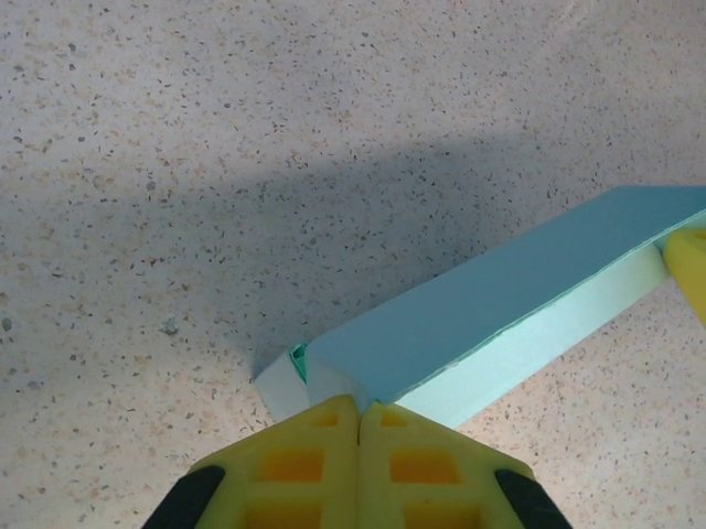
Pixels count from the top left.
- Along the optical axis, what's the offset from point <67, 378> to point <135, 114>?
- around 1.5 inches
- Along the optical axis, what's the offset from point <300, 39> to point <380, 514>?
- around -8.3 inches
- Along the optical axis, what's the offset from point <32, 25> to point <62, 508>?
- around -1.8 inches
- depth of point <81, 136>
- around 8.2 inches
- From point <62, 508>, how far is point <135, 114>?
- around 7.2 inches
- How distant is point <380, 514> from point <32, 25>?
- around 10.8 inches
